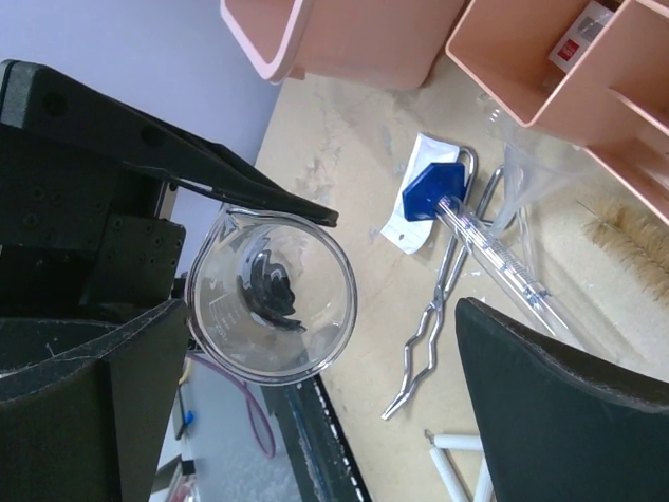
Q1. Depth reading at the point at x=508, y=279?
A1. 32.1 centimeters

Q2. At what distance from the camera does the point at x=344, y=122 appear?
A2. 52.3 centimeters

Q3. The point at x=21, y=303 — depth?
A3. 17.1 centimeters

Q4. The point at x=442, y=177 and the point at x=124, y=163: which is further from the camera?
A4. the point at x=442, y=177

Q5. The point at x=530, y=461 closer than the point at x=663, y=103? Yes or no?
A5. yes

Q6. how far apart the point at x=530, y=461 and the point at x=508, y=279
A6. 24.0 centimeters

